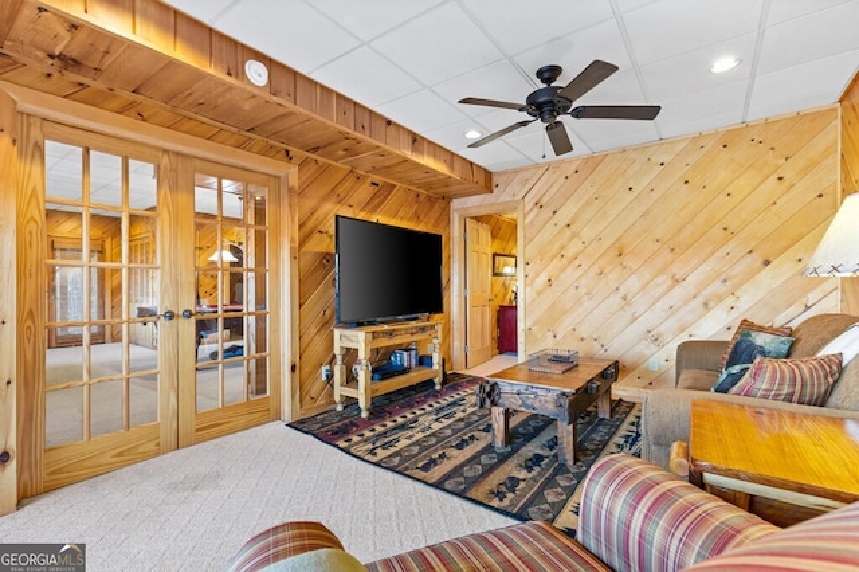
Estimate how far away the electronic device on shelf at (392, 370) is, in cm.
380.1
